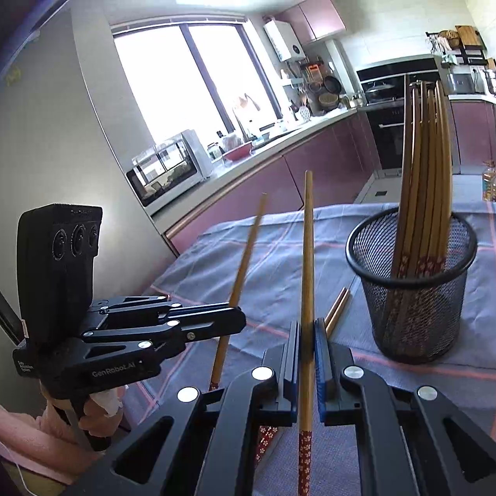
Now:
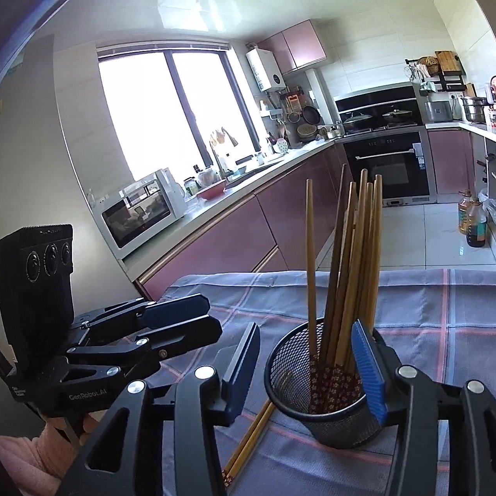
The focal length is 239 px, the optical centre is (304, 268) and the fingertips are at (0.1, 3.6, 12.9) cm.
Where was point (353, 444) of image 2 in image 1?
[430, 356]
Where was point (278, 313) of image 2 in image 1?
[326, 240]
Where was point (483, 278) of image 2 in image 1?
out of view
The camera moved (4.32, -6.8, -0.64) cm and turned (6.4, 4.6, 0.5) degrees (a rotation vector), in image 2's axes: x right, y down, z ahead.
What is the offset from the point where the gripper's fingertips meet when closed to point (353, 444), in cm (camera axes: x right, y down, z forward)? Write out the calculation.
Match in image 1: (430, 356)
Lens distortion: too large to triangulate
Depth by eye ≈ 16.2 cm
Right of the camera ≈ 4.2 cm
Down from the camera ≈ 15.1 cm
From the fingertips = (right, down, depth) − fingertips = (4.2, 15.1, 16.2) − (0.1, 3.6, 12.9) = (4.1, 11.5, 3.3) cm
Between the fingers? no
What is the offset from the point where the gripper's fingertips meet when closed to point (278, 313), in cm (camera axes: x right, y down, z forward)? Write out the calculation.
Match in image 1: (326, 240)
Lens distortion: small
Corrected for the turn = (326, 240) rotated by (-6.4, -4.6, -0.5) degrees = (307, 267)
Disparity in y = 267 − 313 = -46 px
Pixels from centre = 267 − 268 = -1 px
Depth = (focal length × move down − pixels from centre × move ahead) / disparity = (239 × (-6.8) − (-1) × (-0.64)) / (-46) = (-1625.2 − 0.64) / (-46) = -1625.84 / (-46) = 35.3 cm
Right of the camera = (x − centre x) × depth / focal length = (278 − 304) × 35.3 / 239 = -3.8 cm
Down from the camera = (y − centre y) × depth / focal length = (313 − 268) × 35.3 / 239 = 6.6 cm
From the fingertips = (right, down, depth) − fingertips = (-3.8, 6.6, 35.3) − (0.1, 3.6, 12.9) = (-3.9, 3.0, 22.4) cm
Between the fingers? no
